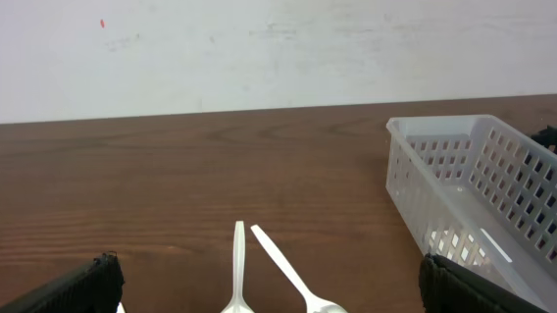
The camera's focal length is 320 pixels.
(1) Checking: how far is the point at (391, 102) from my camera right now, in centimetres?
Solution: 64.0 centimetres
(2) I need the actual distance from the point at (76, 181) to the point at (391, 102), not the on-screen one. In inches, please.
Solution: 22.1 inches
